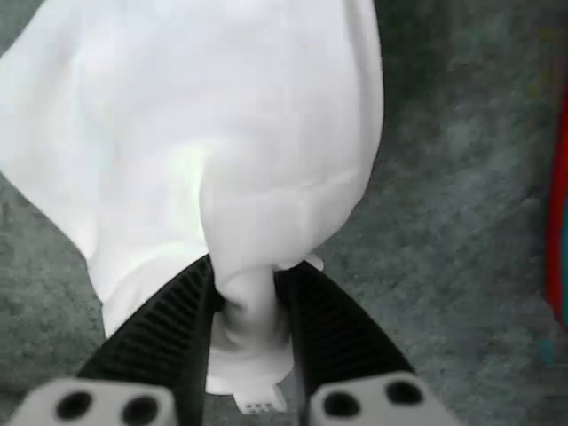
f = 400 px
Distance of pixel (509, 193) from camera < 10in? (Y/N)
=> Y
Of pixel (452, 33) and pixel (330, 263), which has the smaller depth? Tell me briefly.
=> That would be pixel (452, 33).
Depth reading at pixel (510, 124)? A rough figure will do. Tell me briefly.
=> I'd say 7in.
Estimate how far from the lens pixel (97, 313) is. A rough figure will do. Tell me briefly.
=> That's 9in.
Work out how far pixel (343, 240) is from the camera's viewpoint. A rough figure will do. Tell me briefly.
=> It's roughly 8in from the lens.
Give me the depth of pixel (178, 287). A rough figure will do. Tell me briefly.
=> Close to 4in.
How far does pixel (97, 313) sit from pixel (330, 263)? A rough figure will do. Tell me briefly.
=> Approximately 5in.
